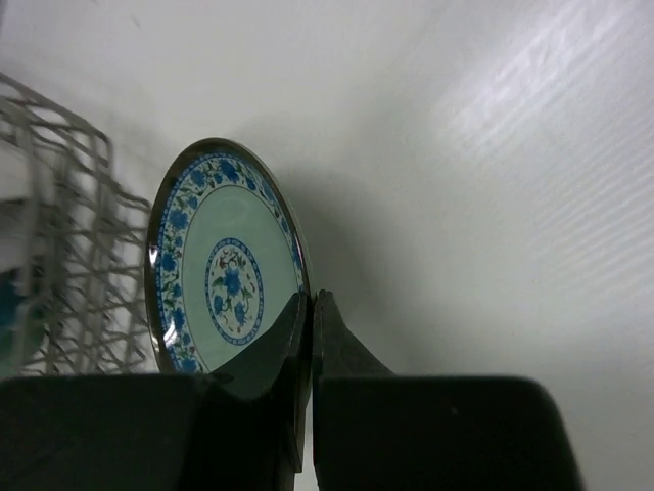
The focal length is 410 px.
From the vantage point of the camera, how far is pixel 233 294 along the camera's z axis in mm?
195

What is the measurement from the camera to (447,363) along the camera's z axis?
19.0 cm

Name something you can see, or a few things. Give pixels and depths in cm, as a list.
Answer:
- teal ringed plate (220, 266): 20.0 cm

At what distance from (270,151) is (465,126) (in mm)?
116

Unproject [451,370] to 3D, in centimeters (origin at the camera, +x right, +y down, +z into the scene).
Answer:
(5.7, 5.7, 18.9)

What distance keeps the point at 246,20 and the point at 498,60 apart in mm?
154

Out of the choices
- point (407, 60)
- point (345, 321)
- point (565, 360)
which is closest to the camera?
point (565, 360)

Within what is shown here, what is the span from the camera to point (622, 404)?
0.15 m

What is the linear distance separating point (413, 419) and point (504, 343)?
0.16m

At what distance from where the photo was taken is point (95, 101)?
1.161 ft

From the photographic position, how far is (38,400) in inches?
1.27

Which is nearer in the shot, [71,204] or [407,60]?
[407,60]

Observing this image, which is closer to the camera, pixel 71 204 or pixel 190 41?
pixel 190 41

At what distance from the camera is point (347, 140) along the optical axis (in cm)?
21.0

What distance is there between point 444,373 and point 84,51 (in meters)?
0.40

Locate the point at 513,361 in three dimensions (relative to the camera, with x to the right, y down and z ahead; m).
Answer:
(0.079, 0.049, 0.173)

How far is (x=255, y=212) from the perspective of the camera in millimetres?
179

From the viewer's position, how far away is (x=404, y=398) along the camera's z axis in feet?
0.10
